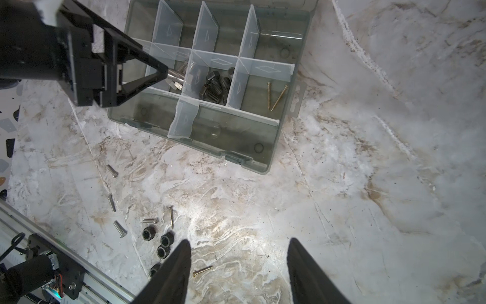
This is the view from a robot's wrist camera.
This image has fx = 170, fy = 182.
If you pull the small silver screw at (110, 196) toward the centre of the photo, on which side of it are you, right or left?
Right

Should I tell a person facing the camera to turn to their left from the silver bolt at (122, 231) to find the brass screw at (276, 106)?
Yes

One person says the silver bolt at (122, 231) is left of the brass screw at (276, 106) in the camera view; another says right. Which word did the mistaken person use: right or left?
Right

